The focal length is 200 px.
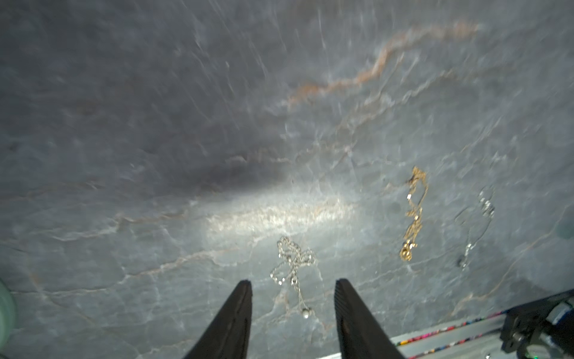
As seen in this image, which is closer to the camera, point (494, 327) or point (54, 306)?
point (54, 306)

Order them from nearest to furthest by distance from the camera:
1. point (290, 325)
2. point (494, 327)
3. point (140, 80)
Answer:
point (140, 80) < point (290, 325) < point (494, 327)

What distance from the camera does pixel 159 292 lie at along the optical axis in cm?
15.4

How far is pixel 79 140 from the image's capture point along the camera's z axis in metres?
0.12

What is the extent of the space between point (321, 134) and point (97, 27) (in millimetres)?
146

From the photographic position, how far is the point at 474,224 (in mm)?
221

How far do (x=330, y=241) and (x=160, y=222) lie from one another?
0.14 metres

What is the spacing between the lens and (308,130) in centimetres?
15.2

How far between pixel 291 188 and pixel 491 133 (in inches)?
8.07

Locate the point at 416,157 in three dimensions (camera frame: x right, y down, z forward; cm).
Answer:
(11.4, -1.6, 18.1)

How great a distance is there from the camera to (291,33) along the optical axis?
13.5 centimetres

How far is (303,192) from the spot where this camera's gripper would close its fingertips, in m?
0.08

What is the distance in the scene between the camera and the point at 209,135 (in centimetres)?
13.7

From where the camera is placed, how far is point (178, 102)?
128 mm

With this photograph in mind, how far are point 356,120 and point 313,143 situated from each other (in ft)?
0.13

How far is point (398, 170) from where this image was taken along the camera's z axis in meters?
0.18

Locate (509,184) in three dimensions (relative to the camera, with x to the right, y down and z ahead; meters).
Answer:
(0.241, 0.008, 0.220)

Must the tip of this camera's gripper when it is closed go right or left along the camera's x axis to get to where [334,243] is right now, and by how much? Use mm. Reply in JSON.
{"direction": "right", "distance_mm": 40}

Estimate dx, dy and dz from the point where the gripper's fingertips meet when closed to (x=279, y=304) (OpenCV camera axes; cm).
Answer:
(-0.9, 5.8, 8.8)

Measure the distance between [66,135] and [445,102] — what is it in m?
0.28

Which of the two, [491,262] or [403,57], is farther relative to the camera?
[491,262]

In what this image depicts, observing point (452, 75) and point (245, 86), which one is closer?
point (245, 86)

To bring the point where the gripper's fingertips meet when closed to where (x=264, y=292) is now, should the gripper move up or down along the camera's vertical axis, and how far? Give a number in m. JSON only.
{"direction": "down", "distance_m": 0.044}

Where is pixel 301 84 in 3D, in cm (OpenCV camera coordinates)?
(0.8, -6.2, 14.3)

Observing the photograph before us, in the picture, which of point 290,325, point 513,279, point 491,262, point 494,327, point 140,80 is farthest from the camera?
point 494,327

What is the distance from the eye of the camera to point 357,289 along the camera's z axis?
0.661 feet

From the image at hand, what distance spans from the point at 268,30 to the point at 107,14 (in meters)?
0.09
